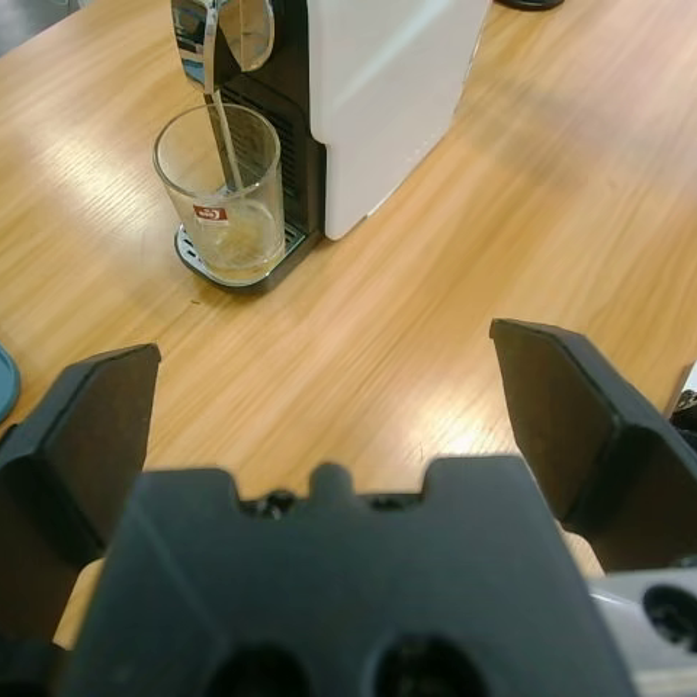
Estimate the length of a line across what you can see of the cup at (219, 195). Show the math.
Actual size ≈ 6.5 cm
Endpoints: (179, 215), (279, 168)
Size in pixels = √((279 - 179)² + (215 - 168)²) = 110 px
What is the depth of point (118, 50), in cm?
44.2
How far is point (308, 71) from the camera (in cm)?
21.3
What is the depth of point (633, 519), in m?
0.07
